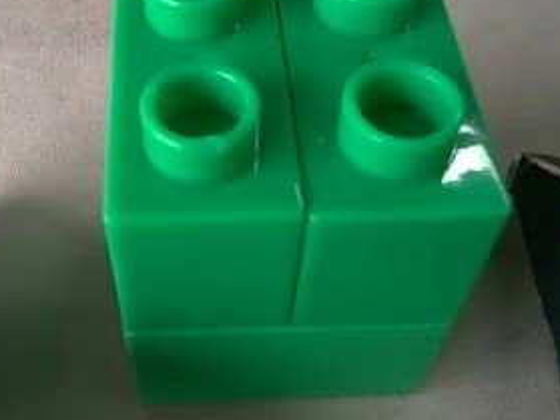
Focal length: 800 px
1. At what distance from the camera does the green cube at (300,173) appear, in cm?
Roughly 7 centimetres.
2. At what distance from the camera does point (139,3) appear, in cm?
Roughly 8 centimetres.
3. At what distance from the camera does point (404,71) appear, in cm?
Roughly 7 centimetres.
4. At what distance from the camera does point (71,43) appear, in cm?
Roughly 12 centimetres.
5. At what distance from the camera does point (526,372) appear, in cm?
Roughly 10 centimetres.
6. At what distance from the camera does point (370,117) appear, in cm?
Roughly 7 centimetres.
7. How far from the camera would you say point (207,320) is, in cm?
About 7 centimetres.
